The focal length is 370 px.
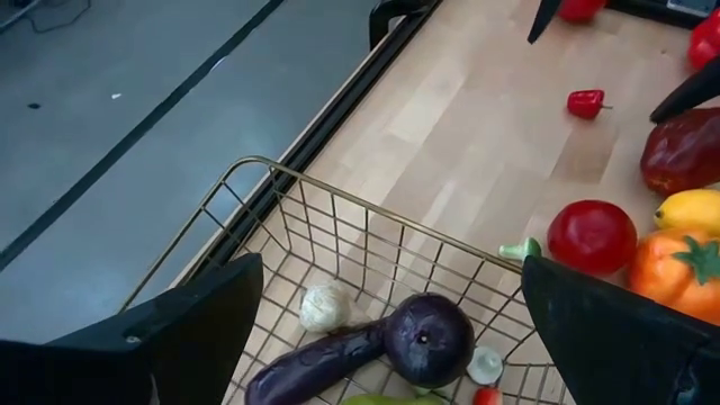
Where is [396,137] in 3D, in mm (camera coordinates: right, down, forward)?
(40, -82, 438)

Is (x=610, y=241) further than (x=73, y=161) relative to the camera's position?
No

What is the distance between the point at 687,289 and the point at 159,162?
167.1 cm

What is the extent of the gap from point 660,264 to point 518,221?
0.399 ft

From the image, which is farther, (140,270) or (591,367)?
(140,270)

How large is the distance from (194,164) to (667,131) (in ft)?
4.96

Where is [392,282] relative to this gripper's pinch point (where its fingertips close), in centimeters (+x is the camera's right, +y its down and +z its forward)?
(1.8, 5.6, 25.0)

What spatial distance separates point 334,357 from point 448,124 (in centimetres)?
29.4

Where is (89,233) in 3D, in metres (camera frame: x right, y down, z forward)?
(-1.057, 0.105, 1.390)

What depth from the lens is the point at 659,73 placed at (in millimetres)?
454

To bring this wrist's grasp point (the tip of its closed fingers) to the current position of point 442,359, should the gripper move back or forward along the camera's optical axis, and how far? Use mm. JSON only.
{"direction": "forward", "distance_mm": 149}

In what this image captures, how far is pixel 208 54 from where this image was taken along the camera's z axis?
5.830 feet

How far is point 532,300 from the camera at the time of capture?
10.2 cm

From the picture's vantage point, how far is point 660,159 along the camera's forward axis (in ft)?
1.15

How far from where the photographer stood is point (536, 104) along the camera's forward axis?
0.45 meters

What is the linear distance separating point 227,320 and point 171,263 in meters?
1.38

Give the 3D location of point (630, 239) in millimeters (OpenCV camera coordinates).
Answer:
(228, 28, 308)

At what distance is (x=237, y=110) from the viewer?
159.9cm

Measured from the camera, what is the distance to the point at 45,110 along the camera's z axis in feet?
5.57

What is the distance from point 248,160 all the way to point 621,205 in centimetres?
37.2

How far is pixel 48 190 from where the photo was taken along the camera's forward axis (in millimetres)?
1495

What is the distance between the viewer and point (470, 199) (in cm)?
39.3

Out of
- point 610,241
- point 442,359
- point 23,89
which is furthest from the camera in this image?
point 23,89

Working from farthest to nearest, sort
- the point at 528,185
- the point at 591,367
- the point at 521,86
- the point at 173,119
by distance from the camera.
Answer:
the point at 173,119 → the point at 521,86 → the point at 528,185 → the point at 591,367

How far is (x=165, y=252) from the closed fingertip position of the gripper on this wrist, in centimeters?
21.0

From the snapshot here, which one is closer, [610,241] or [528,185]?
[610,241]

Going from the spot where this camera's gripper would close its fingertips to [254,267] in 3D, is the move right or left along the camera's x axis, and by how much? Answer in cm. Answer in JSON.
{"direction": "left", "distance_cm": 3.9}
